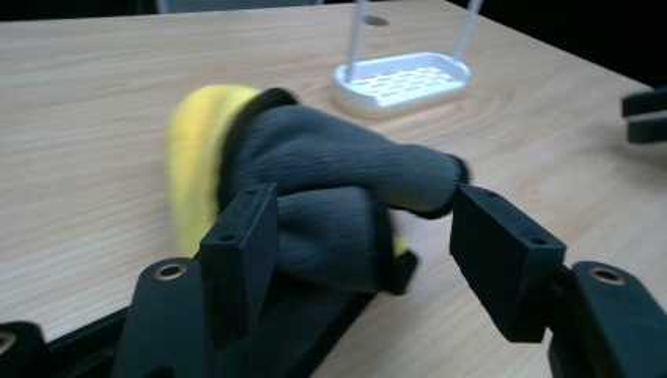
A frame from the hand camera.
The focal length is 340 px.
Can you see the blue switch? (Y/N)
N
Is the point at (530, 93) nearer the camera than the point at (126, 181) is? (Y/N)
N
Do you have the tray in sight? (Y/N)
Y
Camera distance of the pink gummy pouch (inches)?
No pink gummy pouch in this image
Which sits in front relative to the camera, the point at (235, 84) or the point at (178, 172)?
The point at (178, 172)
